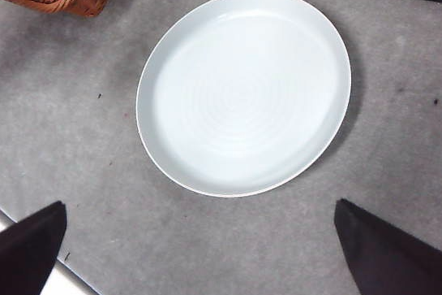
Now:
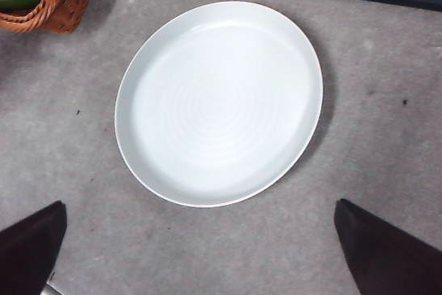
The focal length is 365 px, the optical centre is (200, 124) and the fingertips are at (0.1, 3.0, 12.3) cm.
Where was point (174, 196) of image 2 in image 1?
[193, 184]
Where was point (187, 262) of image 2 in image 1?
[202, 250]
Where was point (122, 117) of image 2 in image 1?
[143, 103]
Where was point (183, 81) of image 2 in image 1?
[206, 70]
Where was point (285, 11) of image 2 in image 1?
[314, 3]
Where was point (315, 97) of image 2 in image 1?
[341, 92]
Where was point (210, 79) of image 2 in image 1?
[234, 68]
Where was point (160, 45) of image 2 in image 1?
[185, 32]
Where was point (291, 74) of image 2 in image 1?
[318, 67]
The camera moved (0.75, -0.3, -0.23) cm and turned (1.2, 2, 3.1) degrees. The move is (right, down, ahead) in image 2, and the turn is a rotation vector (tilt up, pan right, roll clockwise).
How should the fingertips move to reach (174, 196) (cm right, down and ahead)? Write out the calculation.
Same point in image 1: (193, 184)
Lens distortion: small, but the shift is too small to rely on once the turn is undone
Estimated depth ≈ 30.2 cm
Right of the camera = (x − centre x) × depth / focal length = (174 − 200) × 30.2 / 365 = -2.2 cm
Down from the camera = (y − centre y) × depth / focal length = (196 − 124) × 30.2 / 365 = 6.0 cm
Offset = (right, down, depth) − fingertips = (-2.2, 6.0, 30.2) − (0.1, 3.0, 12.3) = (-2.3, 3.0, 17.9) cm
Would the fingertips close on that exact spot? no
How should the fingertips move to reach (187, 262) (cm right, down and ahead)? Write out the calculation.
Same point in image 1: (202, 250)
Lens distortion: small
Without the rotation = (202, 250) rotated by (-1.2, -2, -3.1) degrees = (196, 259)
Disparity in x = 196 − 187 = 9 px, too small to triangulate
Estimated depth ≈ 29.5 cm
Right of the camera = (x − centre x) × depth / focal length = (187 − 200) × 29.5 / 365 = -1.1 cm
Down from the camera = (y − centre y) × depth / focal length = (262 − 124) × 29.5 / 365 = 11.2 cm
Offset = (right, down, depth) − fingertips = (-1.1, 11.2, 29.5) − (0.1, 3.0, 12.3) = (-1.2, 8.2, 17.2) cm
Would the fingertips close on that exact spot? no
